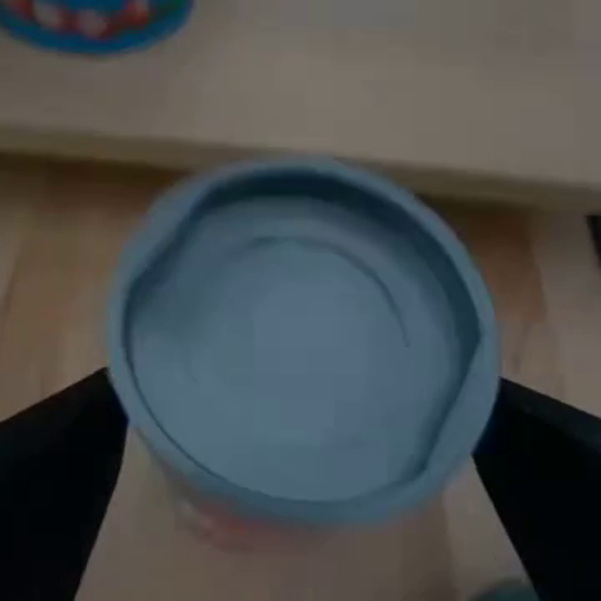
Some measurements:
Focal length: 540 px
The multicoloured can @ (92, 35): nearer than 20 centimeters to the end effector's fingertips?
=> Yes
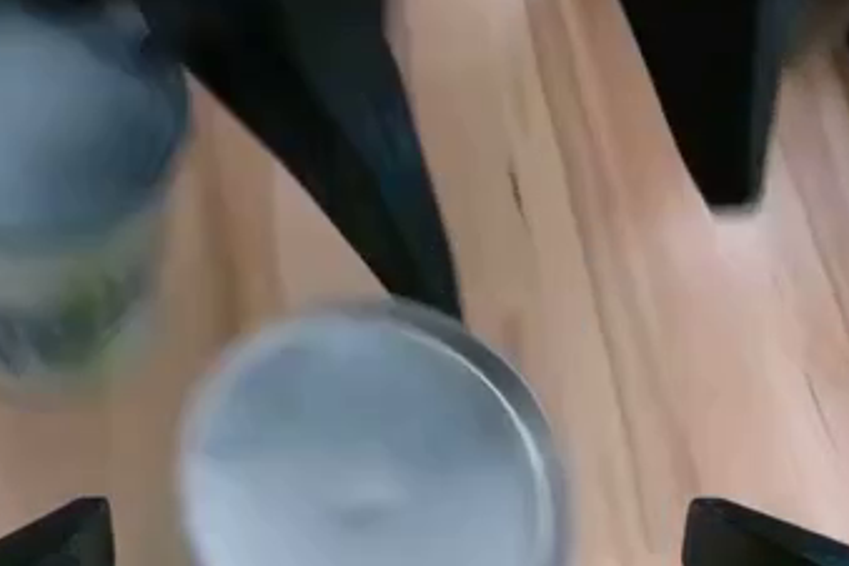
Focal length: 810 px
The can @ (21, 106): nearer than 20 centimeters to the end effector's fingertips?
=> Yes
